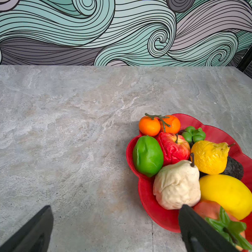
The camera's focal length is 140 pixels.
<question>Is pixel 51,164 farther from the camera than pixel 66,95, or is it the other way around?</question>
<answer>Pixel 66,95</answer>
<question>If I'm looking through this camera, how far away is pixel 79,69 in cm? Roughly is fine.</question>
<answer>52cm</answer>
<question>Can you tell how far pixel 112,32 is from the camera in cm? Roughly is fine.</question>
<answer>53cm</answer>
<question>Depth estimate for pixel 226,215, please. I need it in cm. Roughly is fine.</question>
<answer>18cm</answer>
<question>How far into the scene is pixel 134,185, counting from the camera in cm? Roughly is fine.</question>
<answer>27cm</answer>
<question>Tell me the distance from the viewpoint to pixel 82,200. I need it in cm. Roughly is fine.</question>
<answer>24cm</answer>
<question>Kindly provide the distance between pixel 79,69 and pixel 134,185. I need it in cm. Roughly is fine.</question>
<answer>44cm</answer>
